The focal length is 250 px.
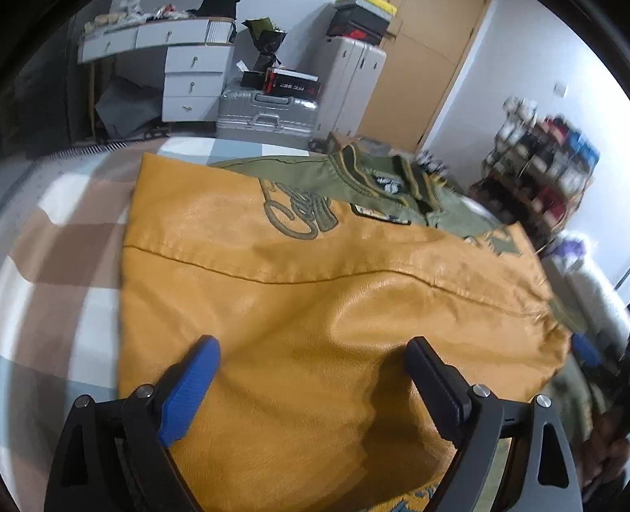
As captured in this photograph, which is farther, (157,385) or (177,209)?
(177,209)

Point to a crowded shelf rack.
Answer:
(545, 177)

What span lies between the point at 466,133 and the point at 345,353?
214.6cm

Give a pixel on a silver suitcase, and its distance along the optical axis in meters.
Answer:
(263,108), 0.965 meters

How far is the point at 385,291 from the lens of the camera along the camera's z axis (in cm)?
14.1

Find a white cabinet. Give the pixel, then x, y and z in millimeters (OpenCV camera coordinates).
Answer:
(353,76), at (203, -956, 1068)

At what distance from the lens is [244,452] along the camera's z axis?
0.242ft

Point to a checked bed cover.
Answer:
(68, 259)

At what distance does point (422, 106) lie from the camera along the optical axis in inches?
67.36

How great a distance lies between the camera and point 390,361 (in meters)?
0.113

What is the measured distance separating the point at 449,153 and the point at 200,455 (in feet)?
7.410

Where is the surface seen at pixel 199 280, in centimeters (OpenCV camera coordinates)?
(-6.3, 1.3, 12.6)

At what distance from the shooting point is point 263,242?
15.5 cm

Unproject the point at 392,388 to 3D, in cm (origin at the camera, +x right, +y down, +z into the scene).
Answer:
(3.8, 6.3, 10.5)

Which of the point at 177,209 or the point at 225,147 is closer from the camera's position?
the point at 177,209

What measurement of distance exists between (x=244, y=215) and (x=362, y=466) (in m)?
0.159

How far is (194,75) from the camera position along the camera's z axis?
901 mm

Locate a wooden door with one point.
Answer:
[426,67]

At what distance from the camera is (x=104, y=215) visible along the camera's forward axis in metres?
0.161

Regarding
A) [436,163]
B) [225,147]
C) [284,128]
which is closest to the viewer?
[225,147]

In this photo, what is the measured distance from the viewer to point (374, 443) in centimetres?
8.8

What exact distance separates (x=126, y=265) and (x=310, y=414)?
124 millimetres
